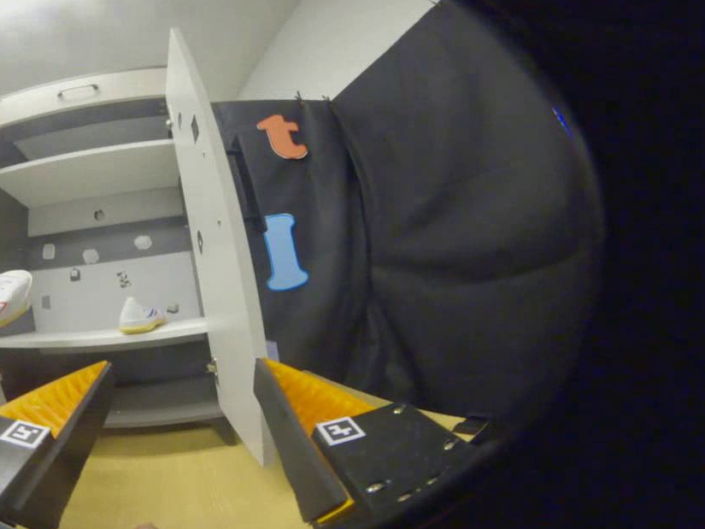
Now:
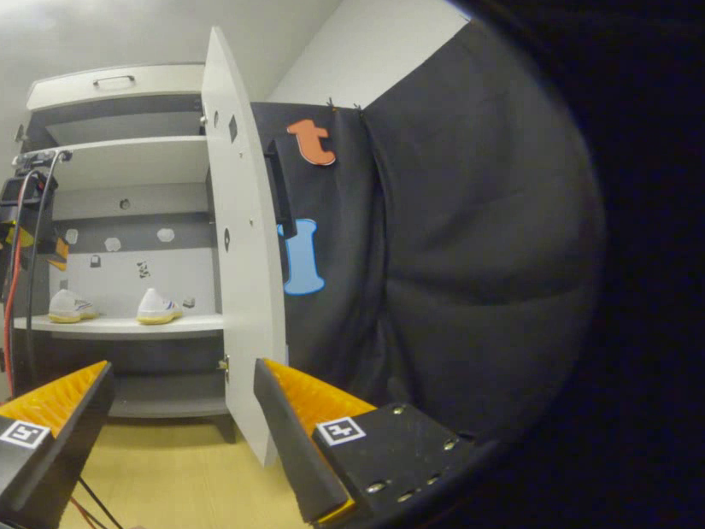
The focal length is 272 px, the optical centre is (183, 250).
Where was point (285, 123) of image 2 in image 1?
[255, 120]
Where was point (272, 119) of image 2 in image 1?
[241, 117]
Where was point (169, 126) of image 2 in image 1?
[137, 132]
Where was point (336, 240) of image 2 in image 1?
[316, 232]
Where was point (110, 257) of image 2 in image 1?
[89, 269]
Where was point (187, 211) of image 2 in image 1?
[162, 216]
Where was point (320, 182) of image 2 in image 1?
[294, 176]
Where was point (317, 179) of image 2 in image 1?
[291, 173]
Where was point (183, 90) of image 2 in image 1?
[147, 94]
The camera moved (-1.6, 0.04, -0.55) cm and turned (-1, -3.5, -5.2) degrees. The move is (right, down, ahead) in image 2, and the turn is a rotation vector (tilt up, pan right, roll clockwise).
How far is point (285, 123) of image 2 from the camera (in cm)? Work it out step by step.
Match in image 1: (255, 120)
Lens distortion: too large to triangulate
Depth by eye ≈ 106.6 cm
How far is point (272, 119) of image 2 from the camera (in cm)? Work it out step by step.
Match in image 1: (241, 117)
Lens distortion: too large to triangulate
Depth by eye ≈ 107.8 cm
